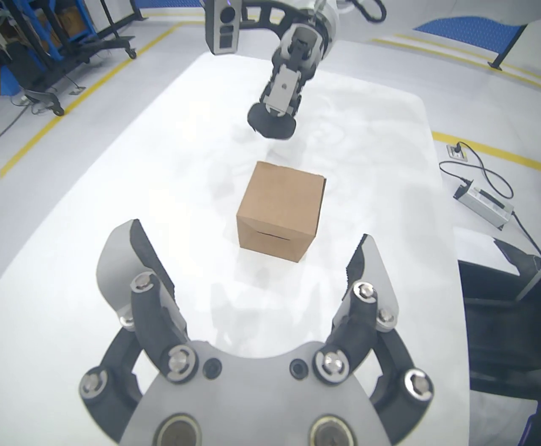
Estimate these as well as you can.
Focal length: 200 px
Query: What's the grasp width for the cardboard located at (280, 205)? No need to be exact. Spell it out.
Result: Eight centimetres
